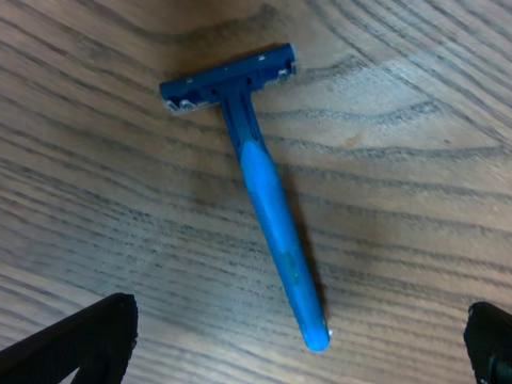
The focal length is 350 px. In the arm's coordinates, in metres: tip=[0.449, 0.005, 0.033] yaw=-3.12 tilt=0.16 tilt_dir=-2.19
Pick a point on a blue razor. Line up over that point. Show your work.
Blue razor: at (224, 84)
Where the gripper would land: (290, 268)
Gap right in the image ≈ -0.019 m
Gap up in the image ≈ 0.060 m
Image right, in the arm's axes = (cos(yaw), sin(yaw)) = (cos(-3.12), sin(-3.12)) = (-1.000, -0.022)
Image up, in the arm's axes = (-sin(yaw), cos(yaw)) = (0.022, -1.000)
Move = gap right × image right + gap up × image up = -0.019 × (-1.000, -0.022) + 0.060 × (0.022, -1.000) = (0.020, -0.060) m
Target = tip + move = (0.449, 0.005) + (0.020, -0.060) = (0.469, -0.055) m
Length of the move = √(0.020² + (-0.060)²) = 0.063 m
Lined up before the move (within 0.02 m)? 0.063 ≥ 0.02, so no
